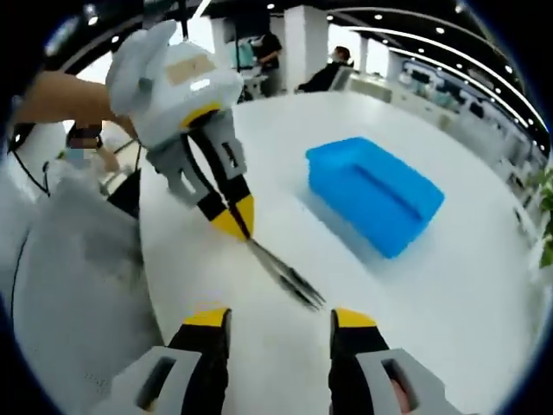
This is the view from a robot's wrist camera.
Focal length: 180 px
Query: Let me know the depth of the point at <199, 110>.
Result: roughly 9.1 centimeters
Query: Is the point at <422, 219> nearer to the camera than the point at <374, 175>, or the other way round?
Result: the point at <422, 219>
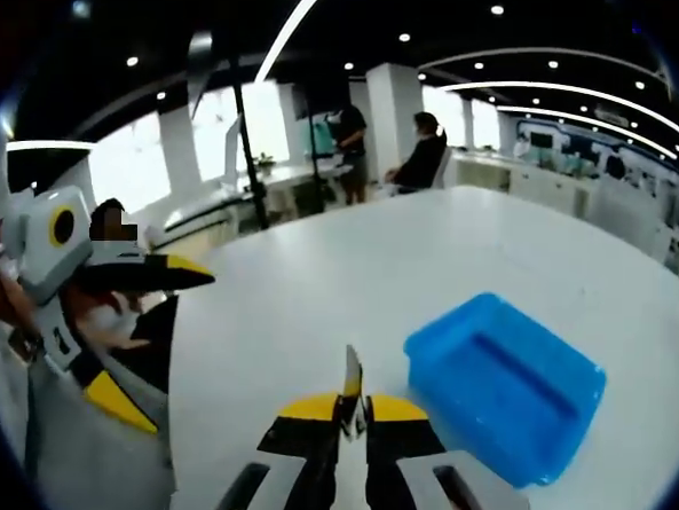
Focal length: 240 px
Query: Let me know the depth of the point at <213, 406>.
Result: roughly 19.1 centimeters
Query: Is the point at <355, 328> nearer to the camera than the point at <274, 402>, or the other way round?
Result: the point at <274, 402>
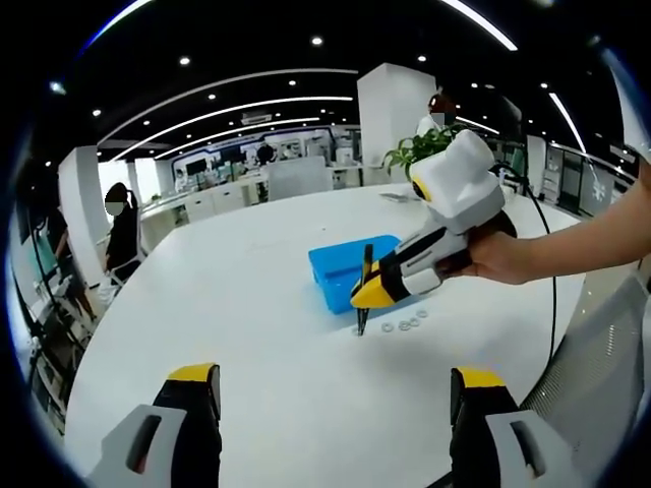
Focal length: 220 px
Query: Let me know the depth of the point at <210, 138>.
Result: roughly 418.6 centimeters
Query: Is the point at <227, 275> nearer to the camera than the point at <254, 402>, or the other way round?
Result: the point at <254, 402>
